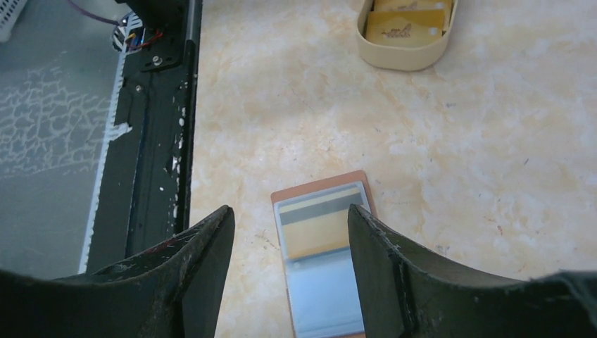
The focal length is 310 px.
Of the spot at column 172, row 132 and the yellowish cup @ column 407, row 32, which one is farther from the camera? spot at column 172, row 132
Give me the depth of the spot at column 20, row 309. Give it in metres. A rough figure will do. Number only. 0.04
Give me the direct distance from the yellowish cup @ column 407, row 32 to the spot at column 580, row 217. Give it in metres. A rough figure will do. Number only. 0.25
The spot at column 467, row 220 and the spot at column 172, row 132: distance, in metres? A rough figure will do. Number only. 0.36
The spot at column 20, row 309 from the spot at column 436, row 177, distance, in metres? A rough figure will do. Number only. 0.32
